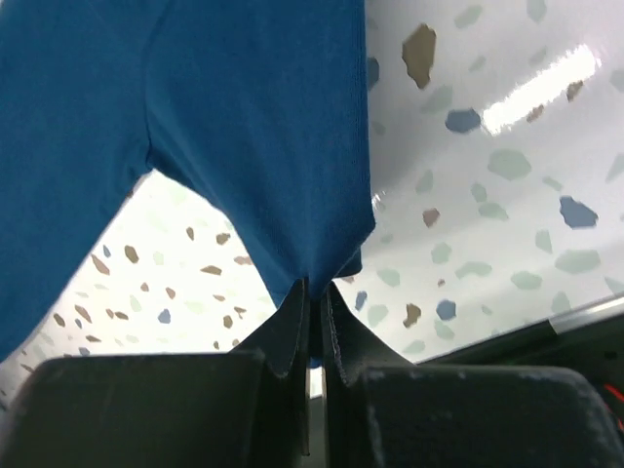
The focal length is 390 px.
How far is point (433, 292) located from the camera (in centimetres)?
23.2

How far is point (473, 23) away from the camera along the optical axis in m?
0.163

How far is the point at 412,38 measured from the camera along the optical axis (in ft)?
0.565

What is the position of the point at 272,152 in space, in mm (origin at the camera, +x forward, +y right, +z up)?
(214, -26, 49)

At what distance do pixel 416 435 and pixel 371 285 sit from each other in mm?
215

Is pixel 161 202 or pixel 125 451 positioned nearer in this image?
pixel 125 451

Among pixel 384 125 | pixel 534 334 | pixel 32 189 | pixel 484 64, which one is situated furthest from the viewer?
pixel 32 189

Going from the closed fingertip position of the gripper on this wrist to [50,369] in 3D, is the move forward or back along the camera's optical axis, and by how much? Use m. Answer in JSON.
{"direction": "back", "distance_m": 0.117}

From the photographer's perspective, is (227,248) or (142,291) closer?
(227,248)

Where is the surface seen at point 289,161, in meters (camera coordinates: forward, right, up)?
(0.212, -0.017, 0.043)

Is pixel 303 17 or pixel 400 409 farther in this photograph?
pixel 303 17

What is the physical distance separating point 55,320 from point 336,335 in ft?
1.271

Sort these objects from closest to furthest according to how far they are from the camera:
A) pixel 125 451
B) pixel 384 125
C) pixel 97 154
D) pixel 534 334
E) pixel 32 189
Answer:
1. pixel 125 451
2. pixel 384 125
3. pixel 534 334
4. pixel 97 154
5. pixel 32 189

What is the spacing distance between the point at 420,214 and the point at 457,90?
66 millimetres

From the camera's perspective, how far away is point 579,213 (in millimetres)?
187

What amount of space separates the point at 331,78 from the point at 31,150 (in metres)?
0.225

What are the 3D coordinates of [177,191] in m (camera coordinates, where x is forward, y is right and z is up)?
(0.251, -0.093, 0.032)

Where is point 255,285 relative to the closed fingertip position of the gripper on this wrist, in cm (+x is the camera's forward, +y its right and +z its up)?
(12.1, -4.4, -1.4)

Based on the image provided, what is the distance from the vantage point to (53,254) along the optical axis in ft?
1.028

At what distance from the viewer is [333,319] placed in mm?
98

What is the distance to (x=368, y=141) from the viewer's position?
0.189 m

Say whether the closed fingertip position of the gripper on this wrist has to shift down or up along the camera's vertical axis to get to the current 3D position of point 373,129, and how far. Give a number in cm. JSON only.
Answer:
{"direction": "up", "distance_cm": 7.5}

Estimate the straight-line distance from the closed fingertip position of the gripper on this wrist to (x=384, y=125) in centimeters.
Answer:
9.4

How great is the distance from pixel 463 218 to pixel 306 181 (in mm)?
87

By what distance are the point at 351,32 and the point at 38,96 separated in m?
0.208

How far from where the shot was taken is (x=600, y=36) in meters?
0.153

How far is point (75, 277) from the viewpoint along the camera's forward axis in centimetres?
32.7
